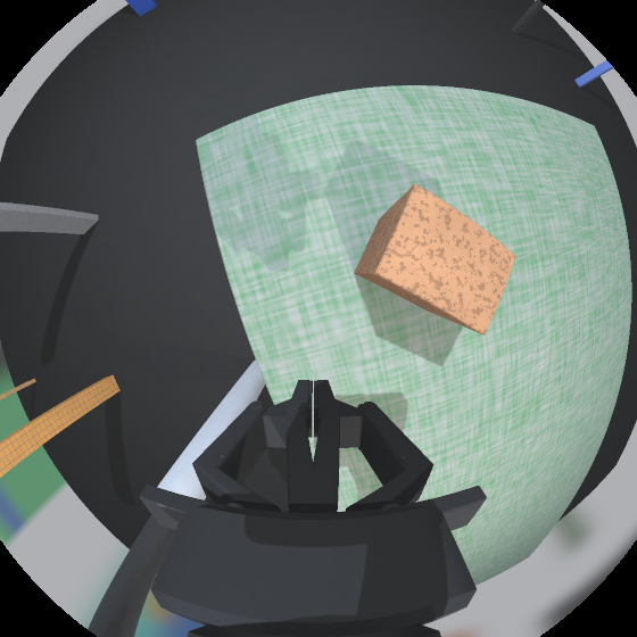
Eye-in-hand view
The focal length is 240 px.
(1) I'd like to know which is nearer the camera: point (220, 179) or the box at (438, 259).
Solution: The box at (438, 259)
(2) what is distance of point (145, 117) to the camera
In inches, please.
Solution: 29.2 inches
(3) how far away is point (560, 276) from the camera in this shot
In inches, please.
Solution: 7.9 inches
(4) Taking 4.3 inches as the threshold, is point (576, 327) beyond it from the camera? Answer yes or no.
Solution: Yes
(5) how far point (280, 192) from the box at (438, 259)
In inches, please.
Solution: 6.1 inches
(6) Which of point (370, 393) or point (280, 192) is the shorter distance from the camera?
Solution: Point (280, 192)
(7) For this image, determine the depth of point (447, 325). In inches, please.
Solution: 8.6 inches
